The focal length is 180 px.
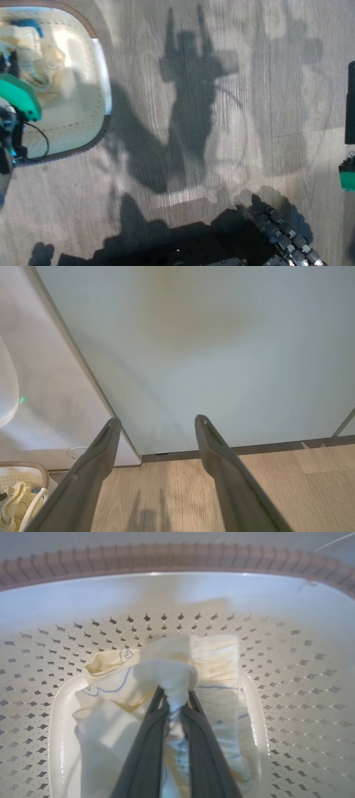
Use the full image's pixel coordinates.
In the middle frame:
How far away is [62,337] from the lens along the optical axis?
0.198 meters

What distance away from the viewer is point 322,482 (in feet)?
1.370

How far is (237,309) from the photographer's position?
0.192m

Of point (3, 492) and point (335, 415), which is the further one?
point (3, 492)

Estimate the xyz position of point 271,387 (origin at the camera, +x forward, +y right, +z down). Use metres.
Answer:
(0.279, 0.139, -0.016)

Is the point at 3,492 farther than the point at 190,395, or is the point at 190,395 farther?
the point at 3,492

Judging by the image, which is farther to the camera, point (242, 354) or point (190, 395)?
point (190, 395)

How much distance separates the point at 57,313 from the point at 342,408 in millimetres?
451

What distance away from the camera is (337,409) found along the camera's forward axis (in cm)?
32.7

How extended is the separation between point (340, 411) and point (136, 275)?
0.389 m

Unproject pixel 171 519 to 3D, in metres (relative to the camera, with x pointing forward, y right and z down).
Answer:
(0.392, -0.013, 0.267)

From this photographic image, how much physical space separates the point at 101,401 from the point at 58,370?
78 millimetres

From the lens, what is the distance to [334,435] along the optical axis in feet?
1.288

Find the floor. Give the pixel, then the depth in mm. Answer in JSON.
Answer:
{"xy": [310, 488], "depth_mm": 413}

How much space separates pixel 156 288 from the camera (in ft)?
0.561

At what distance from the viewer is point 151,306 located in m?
0.183

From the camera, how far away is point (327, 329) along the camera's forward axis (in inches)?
8.53
